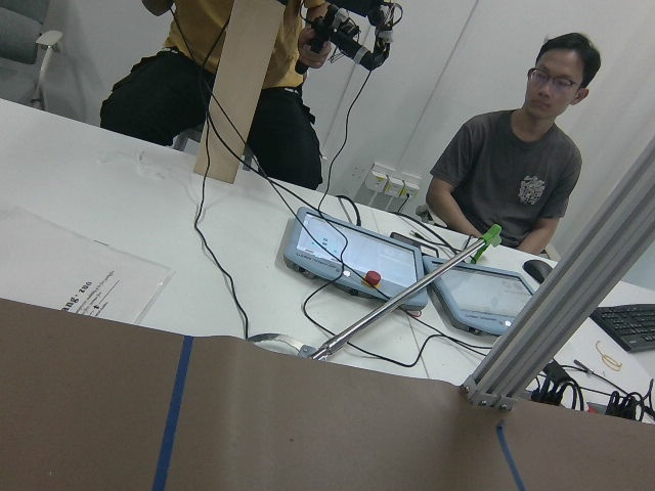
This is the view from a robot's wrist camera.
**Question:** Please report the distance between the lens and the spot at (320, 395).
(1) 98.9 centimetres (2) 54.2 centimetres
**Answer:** 2

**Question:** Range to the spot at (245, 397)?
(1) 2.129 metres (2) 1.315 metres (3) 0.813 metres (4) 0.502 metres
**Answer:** 4

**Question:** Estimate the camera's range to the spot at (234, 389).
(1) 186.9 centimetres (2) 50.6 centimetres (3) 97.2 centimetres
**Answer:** 2

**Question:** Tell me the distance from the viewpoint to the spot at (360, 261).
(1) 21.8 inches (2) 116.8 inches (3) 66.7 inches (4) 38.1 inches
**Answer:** 4

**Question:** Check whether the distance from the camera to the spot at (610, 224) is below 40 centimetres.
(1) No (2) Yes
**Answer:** 1

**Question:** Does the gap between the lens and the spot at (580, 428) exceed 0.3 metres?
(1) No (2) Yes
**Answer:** 2

